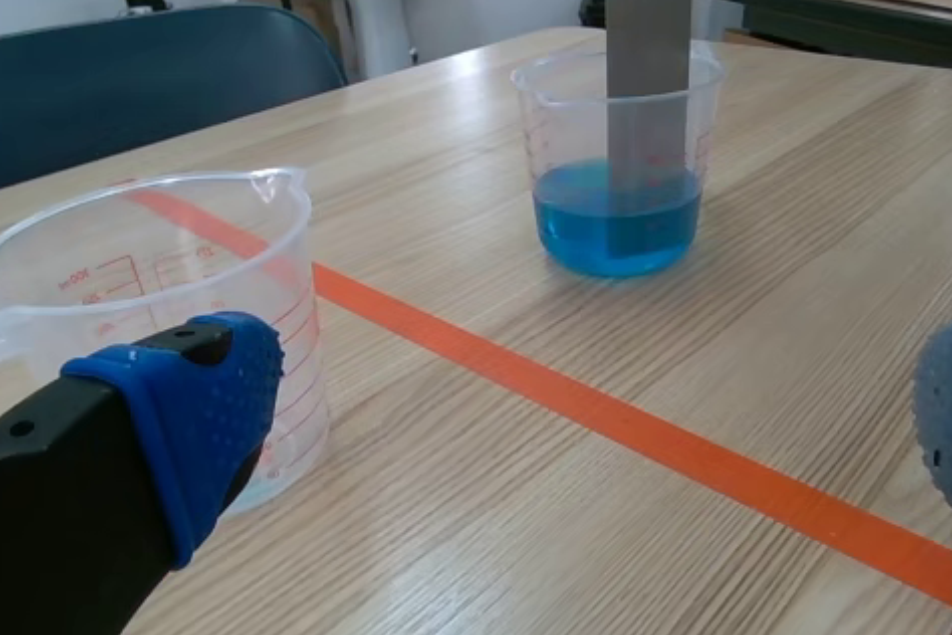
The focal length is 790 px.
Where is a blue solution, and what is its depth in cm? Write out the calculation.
Position in the image: (633, 228)
Edges: (534, 209), (695, 229)
Size in the image = sqrt((695 - 534)**2 + (229 - 209)**2) = 162 px
True size ~ 7.5 cm
Depth = focal length * true size / size in the image = 790 * 7.5 / 162 = 36.6 cm
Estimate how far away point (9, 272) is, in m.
0.227
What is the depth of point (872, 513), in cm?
23.7
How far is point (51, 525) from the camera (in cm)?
7.1
